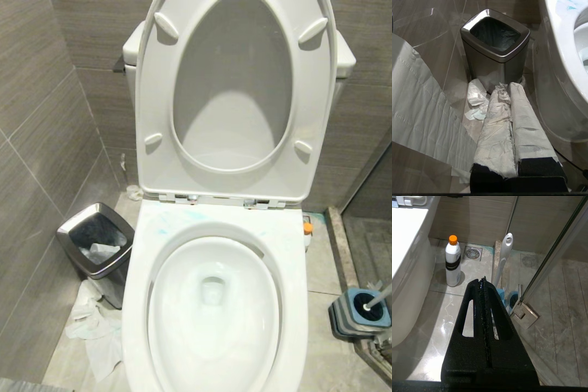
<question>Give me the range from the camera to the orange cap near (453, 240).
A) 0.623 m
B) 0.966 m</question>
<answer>A</answer>
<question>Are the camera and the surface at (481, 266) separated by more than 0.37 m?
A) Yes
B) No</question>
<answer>A</answer>
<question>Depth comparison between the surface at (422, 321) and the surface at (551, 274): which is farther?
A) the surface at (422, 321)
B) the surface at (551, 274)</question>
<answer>A</answer>
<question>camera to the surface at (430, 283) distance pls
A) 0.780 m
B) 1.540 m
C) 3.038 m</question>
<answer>A</answer>
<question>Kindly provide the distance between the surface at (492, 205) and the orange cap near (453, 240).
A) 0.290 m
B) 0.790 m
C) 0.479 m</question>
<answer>A</answer>
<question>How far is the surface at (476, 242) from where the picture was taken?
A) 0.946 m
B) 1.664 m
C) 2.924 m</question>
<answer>A</answer>
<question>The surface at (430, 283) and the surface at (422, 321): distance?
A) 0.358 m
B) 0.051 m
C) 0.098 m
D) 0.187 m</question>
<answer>D</answer>
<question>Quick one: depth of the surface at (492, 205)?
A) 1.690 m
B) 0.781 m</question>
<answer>B</answer>
